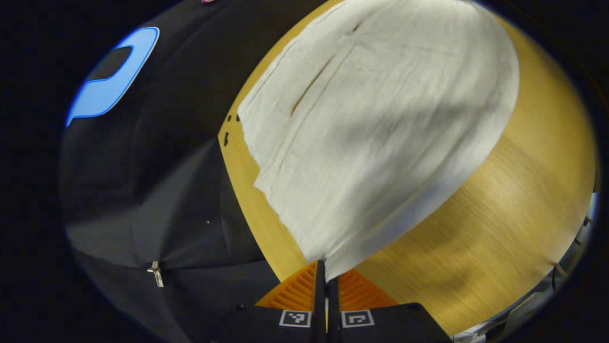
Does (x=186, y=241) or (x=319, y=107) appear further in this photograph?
(x=186, y=241)

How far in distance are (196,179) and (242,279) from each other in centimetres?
42.3

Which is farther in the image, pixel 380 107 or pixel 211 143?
pixel 211 143

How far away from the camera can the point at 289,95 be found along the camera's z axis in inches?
10.97

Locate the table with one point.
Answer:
(507,213)

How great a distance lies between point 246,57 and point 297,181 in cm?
48.2

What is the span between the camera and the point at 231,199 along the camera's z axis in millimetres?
627

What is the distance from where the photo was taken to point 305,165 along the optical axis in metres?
0.22

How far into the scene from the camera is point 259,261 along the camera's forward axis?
0.57 metres

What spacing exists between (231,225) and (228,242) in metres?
0.07

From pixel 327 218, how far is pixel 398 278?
3.98 inches

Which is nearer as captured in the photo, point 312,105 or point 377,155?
point 377,155

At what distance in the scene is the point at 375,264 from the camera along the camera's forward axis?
0.14m

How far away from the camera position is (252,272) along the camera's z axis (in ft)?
1.75

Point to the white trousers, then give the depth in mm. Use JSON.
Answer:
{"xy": [372, 123], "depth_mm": 163}

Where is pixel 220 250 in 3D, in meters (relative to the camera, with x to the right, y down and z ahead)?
(-0.311, 0.307, 0.540)

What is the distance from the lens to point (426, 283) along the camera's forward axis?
99 millimetres

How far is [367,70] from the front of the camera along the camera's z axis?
6.89 inches

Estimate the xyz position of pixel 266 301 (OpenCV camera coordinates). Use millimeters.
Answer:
(-25, 82, 76)
